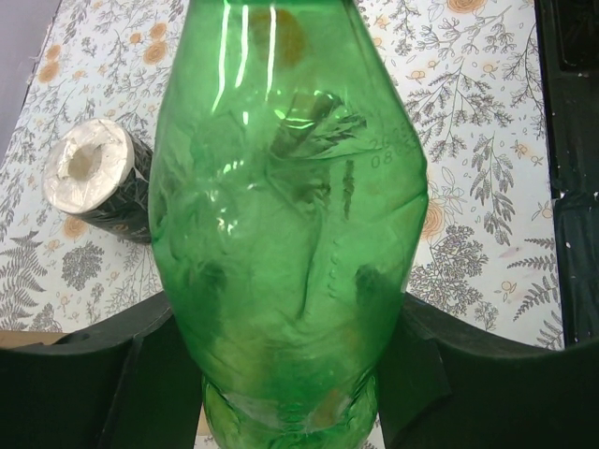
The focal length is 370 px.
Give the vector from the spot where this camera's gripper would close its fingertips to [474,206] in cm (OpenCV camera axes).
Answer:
(16.7, -3.8, 18.1)

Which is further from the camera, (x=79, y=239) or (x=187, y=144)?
(x=79, y=239)

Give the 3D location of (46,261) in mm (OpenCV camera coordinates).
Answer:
(-311, 42, 459)

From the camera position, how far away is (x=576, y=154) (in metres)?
0.321

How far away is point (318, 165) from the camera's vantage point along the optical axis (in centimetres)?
6.2

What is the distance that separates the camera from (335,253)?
6.5 cm

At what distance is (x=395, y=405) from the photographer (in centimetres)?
9.8

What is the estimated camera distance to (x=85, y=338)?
75 millimetres

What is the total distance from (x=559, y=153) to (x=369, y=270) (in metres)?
0.349

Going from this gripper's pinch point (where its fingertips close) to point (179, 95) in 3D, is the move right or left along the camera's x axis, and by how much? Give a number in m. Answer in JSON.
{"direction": "left", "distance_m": 0.019}

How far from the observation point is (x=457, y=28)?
0.392 m

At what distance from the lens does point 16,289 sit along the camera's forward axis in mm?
459

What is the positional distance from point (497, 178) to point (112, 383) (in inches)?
13.93

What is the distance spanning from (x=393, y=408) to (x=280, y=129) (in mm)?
82

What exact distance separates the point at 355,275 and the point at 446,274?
0.926 ft

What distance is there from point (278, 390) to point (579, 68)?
42.5cm

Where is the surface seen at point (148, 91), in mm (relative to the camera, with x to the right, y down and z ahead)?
(-197, -187, 499)

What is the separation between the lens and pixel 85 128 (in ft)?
1.174

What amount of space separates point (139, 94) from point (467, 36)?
0.413 meters

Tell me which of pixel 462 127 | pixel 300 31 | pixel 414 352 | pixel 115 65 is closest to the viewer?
pixel 300 31

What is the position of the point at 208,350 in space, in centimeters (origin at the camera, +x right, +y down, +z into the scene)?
(-1.7, 2.4, 7.3)

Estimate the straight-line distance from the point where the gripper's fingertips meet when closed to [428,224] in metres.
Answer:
0.227

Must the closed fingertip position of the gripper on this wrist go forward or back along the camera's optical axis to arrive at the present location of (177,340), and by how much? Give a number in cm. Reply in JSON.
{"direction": "back", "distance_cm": 5.2}

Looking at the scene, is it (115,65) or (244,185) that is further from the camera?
(115,65)

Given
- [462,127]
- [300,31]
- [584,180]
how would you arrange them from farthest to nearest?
[462,127] → [584,180] → [300,31]

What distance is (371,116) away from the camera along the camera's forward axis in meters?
0.065

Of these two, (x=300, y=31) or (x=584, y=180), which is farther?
(x=584, y=180)
